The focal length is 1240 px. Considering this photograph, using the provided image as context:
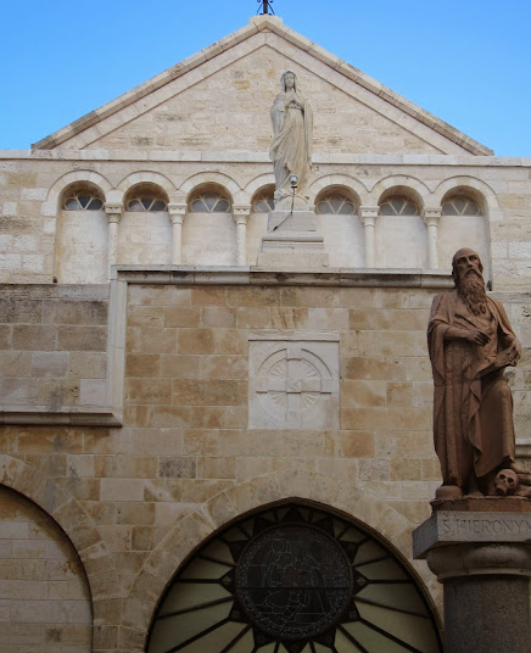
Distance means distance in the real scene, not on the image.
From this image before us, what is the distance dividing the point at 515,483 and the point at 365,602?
18.9ft

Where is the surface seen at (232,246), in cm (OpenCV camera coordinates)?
(-70, -167, 2591)

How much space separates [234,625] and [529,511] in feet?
20.0

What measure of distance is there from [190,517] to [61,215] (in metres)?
12.6

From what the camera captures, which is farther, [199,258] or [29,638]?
[199,258]

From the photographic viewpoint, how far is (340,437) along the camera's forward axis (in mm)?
15595

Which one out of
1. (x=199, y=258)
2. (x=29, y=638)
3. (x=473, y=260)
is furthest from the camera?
(x=199, y=258)

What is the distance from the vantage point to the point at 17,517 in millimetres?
15224

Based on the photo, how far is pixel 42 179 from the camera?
1033 inches

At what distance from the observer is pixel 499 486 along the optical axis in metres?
9.91

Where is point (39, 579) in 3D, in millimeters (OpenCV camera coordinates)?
(-2709, 3030, 14959)

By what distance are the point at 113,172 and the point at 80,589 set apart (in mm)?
13089

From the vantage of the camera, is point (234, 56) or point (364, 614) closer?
point (364, 614)

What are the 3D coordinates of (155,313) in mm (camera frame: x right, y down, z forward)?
(-1423, -166, 16022)

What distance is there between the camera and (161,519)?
1512 cm

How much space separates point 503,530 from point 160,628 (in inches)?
256

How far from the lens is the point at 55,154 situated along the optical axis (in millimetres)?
26377

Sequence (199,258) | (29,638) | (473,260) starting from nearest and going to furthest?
(473,260) < (29,638) < (199,258)

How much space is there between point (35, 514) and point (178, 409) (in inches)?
84.8

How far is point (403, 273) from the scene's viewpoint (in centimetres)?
1623

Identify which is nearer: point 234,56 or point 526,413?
point 526,413

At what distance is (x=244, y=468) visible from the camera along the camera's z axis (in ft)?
50.5

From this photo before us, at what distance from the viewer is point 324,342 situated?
16.0 metres
